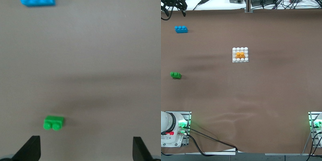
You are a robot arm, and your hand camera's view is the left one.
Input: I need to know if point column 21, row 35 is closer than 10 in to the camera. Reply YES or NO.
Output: NO
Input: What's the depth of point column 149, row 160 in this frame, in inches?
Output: approx. 4.3 in
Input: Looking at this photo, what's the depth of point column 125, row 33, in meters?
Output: approx. 0.514 m
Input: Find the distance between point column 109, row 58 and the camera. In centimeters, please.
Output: approx. 53.9 cm
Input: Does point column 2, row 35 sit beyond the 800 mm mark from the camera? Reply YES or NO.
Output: NO
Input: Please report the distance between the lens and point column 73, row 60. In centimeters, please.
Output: approx. 55.4 cm
